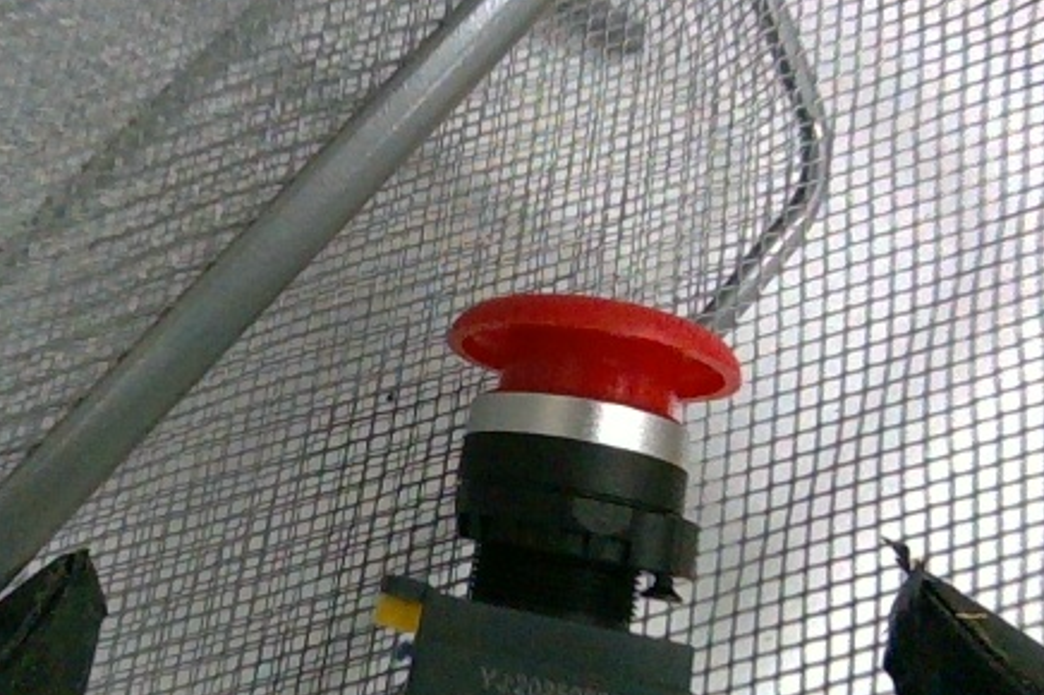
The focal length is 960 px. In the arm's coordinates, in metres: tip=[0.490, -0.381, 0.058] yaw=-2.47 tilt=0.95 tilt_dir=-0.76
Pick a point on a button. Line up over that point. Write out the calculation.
Button: at (595, 351)
Where the gripper would land: (482, 574)
Gap right in the picture: about 0.014 m
Gap up in the picture: about 0.024 m
Picture right, in the arm's axes = (cos(yaw), sin(yaw)) = (cos(-2.47), sin(-2.47)) = (-0.783, -0.622)
Picture up, in the arm's axes = (-sin(yaw), cos(yaw)) = (0.622, -0.783)
Move = gap right * picture right + gap up * picture up = 0.014 * (-0.783, -0.622) + 0.024 * (0.622, -0.783) = (0.004, -0.028) m
New position = tip + move = (0.490, -0.381) + (0.004, -0.028) = (0.494, -0.409) m
Distance to move = sqrt(0.004^2 + (-0.028)^2) = 0.028 m
Already lined up (within 0.02 m)? 0.028 >= 0.02, so no
